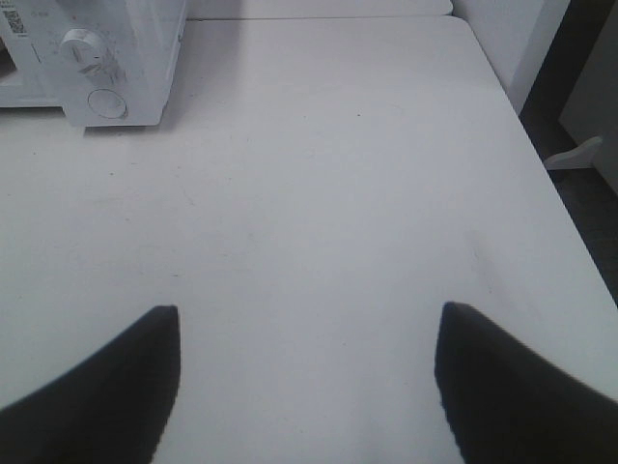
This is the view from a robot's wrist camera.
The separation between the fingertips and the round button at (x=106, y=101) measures 442 millimetres.
